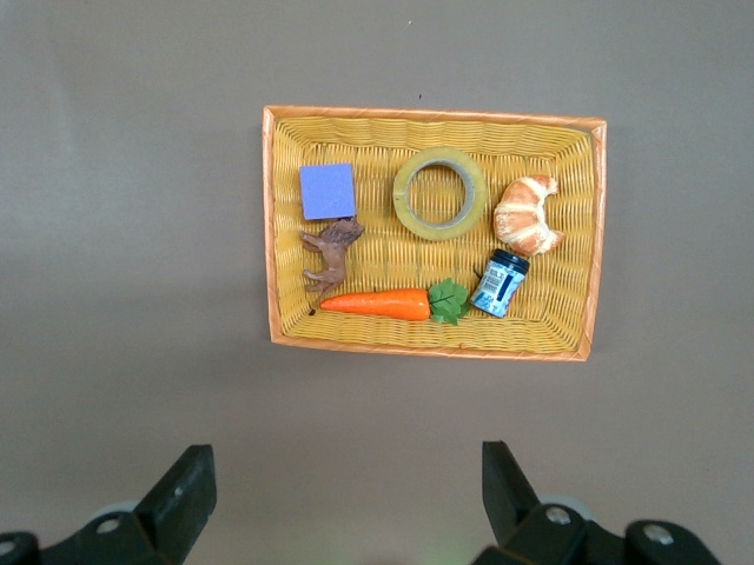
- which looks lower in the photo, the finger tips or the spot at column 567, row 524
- The spot at column 567, row 524
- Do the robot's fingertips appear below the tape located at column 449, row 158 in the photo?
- Yes
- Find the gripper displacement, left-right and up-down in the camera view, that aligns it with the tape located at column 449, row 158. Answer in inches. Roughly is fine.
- Right: 4 in, up: 6 in
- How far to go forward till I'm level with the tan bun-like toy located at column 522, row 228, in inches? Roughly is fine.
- 15 in
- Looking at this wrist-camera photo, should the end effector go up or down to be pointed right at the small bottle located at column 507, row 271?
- Up
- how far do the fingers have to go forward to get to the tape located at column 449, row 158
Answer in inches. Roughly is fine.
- 15 in
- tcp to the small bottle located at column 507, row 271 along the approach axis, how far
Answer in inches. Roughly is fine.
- 16 in
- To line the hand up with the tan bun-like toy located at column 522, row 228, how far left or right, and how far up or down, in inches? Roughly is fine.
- Right: 7 in, up: 3 in
